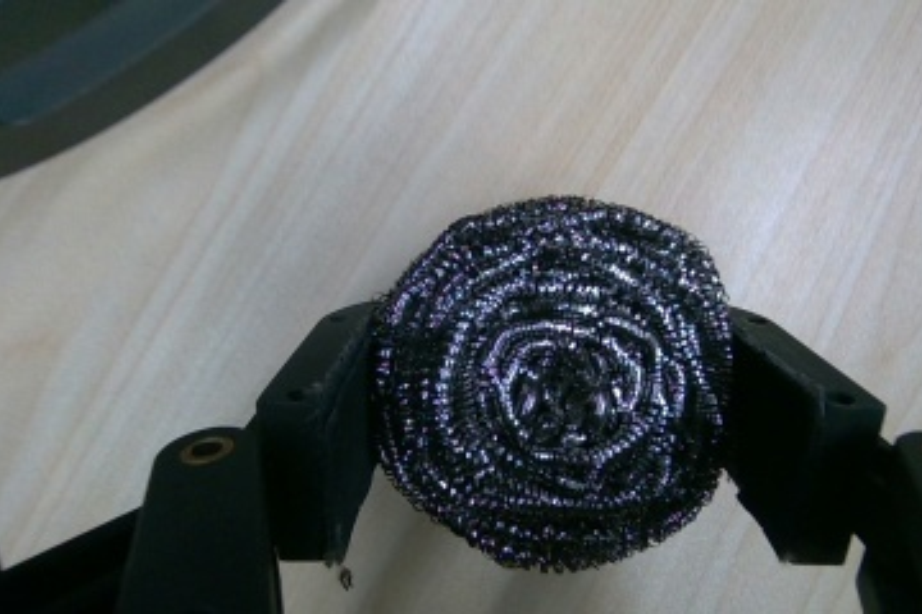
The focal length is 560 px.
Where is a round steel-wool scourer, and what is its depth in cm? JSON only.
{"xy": [549, 328], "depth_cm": 8.1}
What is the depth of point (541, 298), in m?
0.082
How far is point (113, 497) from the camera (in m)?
0.122
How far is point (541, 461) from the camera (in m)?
0.081
